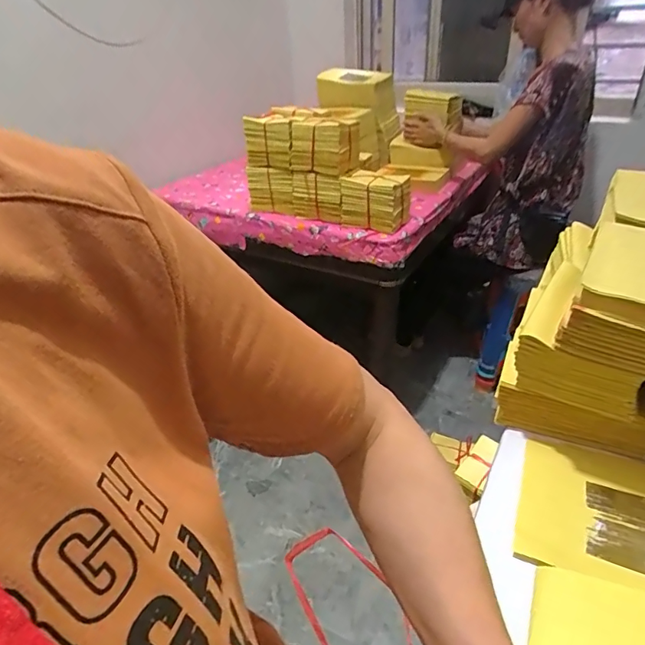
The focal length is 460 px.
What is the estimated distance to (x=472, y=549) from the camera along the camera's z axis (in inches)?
10.35

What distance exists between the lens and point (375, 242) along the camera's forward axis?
131.7cm

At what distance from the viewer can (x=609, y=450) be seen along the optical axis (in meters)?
0.534

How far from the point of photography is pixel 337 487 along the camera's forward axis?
151.4 cm

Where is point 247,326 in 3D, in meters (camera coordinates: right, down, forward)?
(-0.037, 0.002, 0.229)

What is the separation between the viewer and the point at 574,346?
1.526 feet

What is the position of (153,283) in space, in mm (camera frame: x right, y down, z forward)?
(-66, -15, 182)

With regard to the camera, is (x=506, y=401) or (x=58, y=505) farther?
(x=506, y=401)

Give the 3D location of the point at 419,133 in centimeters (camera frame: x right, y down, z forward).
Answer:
(35.7, -69.6, 170.3)

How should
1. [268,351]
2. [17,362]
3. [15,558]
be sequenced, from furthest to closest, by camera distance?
[268,351]
[17,362]
[15,558]

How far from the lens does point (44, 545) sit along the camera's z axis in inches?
5.12

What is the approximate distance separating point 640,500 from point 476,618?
0.347 m

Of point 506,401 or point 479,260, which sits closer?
point 506,401

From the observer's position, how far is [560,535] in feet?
1.489

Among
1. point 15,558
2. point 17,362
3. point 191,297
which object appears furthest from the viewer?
point 191,297

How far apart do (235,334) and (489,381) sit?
189.0 centimetres

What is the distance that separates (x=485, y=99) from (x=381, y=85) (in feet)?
2.438

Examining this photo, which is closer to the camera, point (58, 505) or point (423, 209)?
point (58, 505)

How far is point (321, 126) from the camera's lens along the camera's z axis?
128.3cm

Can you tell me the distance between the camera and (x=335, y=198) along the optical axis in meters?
1.356

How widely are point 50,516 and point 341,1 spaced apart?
2.438 meters

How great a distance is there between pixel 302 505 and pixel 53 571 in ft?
5.126

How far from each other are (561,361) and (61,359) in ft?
1.557
